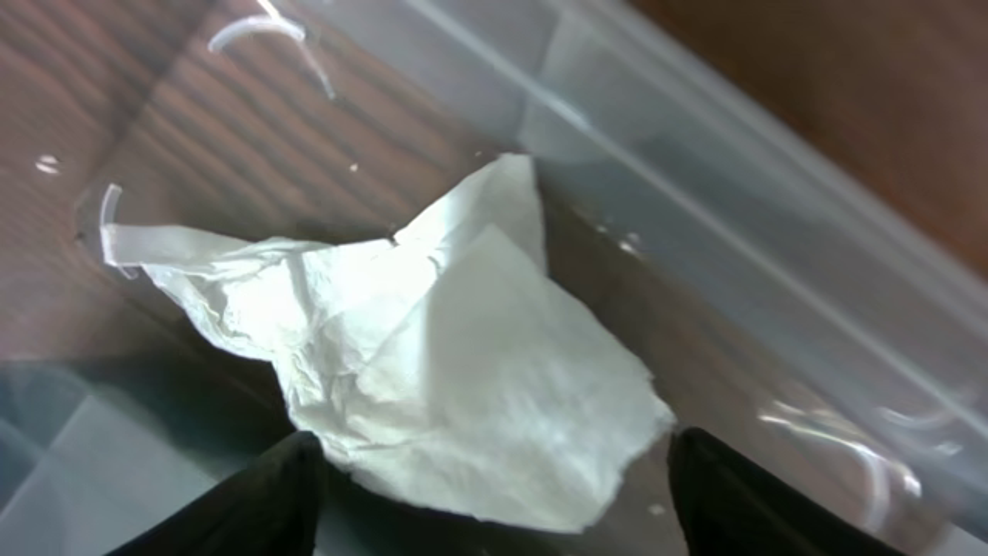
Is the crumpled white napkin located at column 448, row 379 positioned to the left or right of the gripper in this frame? left
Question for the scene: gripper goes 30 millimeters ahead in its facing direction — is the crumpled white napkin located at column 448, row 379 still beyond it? yes
